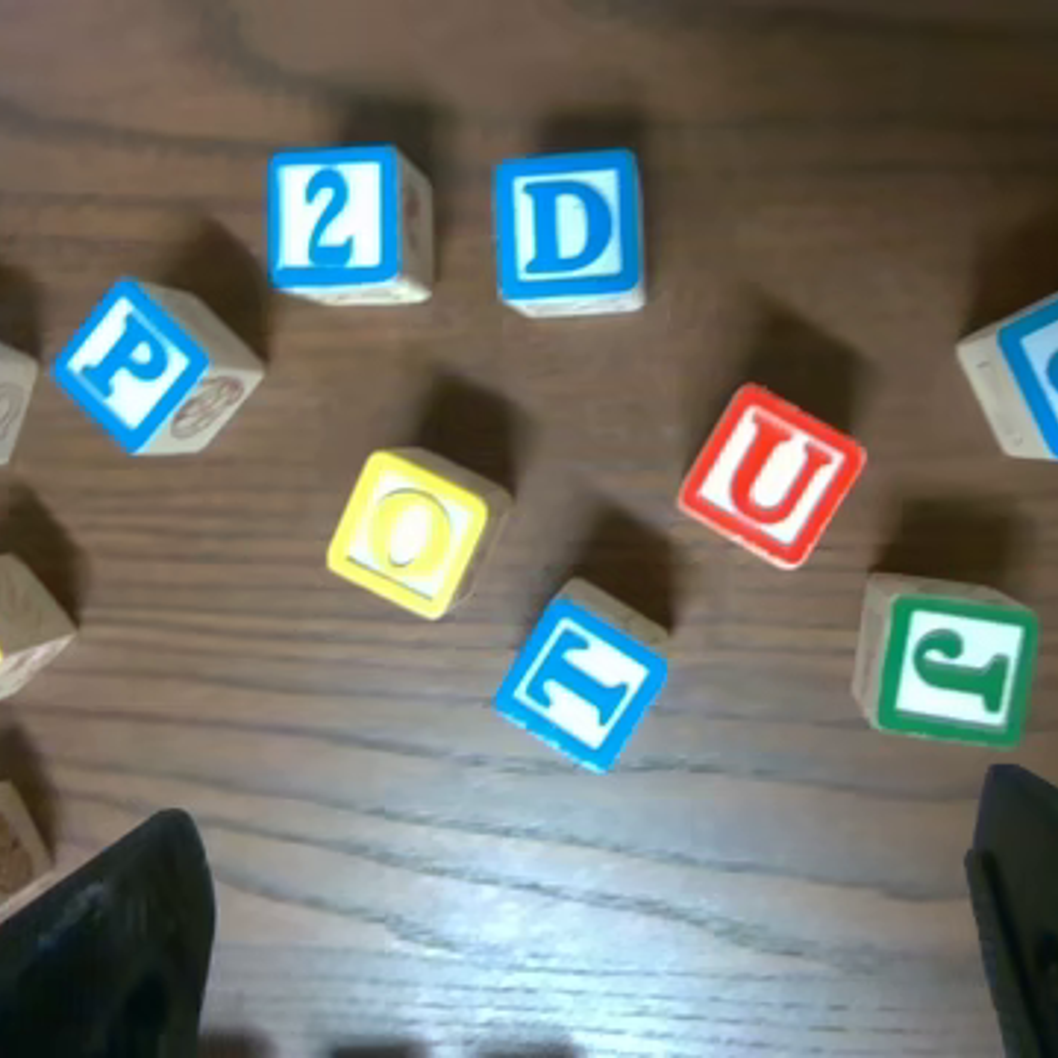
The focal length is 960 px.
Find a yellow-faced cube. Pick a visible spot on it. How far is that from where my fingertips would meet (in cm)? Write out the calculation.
Where the fingertips would meet: at (561, 874), depth: about 9.5 cm
Yellow-faced cube: at (427, 509), depth: about 21.2 cm
Forward = object depth - fingertip depth = 21.2 - 9.5 = 11.7 cm
Right of the fingertips: about -3.0 cm
Down from the fingertips: about -3.8 cm
Distance = sqrt(forward^2 + right^2 + down^2) = sqrt(11.7^2 + (-3.0)^2 + (-3.8)^2) = 12.7 cm
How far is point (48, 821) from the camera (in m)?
0.267
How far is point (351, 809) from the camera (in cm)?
25.4
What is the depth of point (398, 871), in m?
0.254
